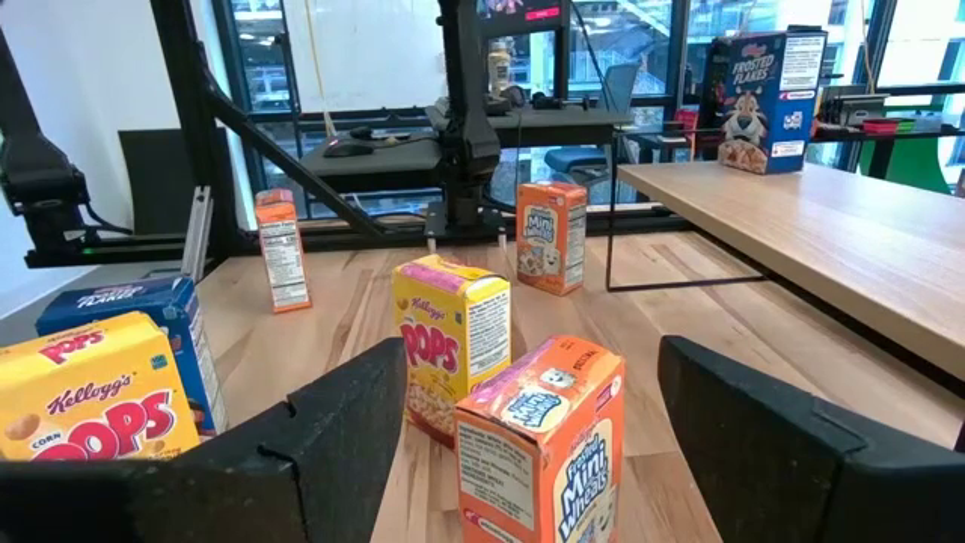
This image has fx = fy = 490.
Question: Find which of the blue cereal box at pixel (159, 296) and the orange cereal box at pixel (92, 391) is closer to the robot's fingertips.
Answer: The orange cereal box.

